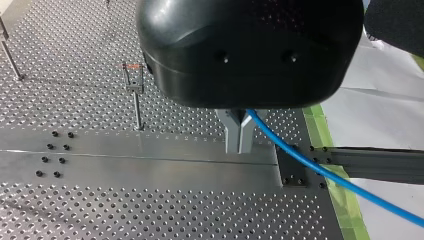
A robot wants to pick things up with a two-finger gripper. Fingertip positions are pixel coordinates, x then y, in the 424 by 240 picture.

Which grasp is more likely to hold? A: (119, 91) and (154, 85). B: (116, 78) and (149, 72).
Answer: B

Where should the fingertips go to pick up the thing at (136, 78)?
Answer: [[118, 78], [148, 75]]

